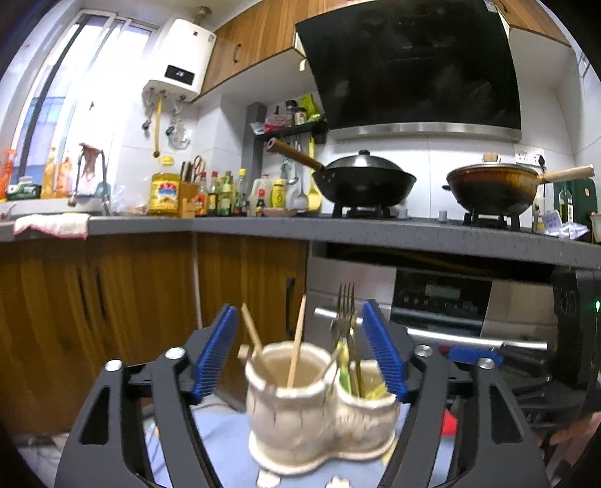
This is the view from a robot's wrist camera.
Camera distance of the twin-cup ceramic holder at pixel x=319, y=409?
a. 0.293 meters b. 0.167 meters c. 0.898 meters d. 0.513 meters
b. 0.167 meters
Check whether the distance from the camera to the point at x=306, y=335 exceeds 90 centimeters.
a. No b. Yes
a. No
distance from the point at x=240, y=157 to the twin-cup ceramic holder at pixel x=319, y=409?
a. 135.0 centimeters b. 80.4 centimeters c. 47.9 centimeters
a. 135.0 centimeters
